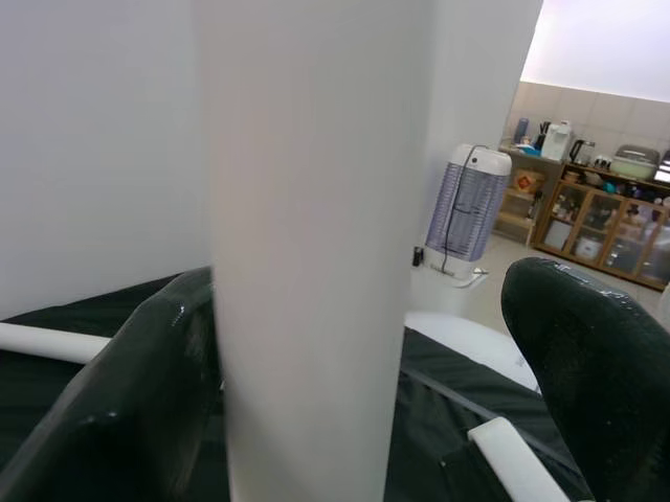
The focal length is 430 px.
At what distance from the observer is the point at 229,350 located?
7.2cm

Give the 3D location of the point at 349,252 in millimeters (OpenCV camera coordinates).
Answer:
(1, 0, 68)

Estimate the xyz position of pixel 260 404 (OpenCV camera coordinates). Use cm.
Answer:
(-1.5, 2.6, 7.2)

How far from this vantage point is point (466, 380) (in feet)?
1.777

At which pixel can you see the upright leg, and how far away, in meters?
(313,251), 0.066 meters

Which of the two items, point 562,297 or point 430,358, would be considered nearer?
point 562,297

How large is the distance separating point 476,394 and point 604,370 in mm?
497

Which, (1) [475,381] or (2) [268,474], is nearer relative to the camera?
(2) [268,474]

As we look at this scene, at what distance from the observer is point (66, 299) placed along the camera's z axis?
0.532 meters

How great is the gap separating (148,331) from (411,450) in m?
0.424

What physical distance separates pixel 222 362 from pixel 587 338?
6.2 centimetres

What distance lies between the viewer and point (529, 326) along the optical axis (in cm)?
8.8

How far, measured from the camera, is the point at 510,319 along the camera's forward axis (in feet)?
0.311

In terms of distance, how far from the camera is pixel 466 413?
487 mm

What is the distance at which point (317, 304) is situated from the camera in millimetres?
68

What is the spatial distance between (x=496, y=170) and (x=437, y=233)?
0.763 ft

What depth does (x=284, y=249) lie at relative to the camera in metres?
0.068
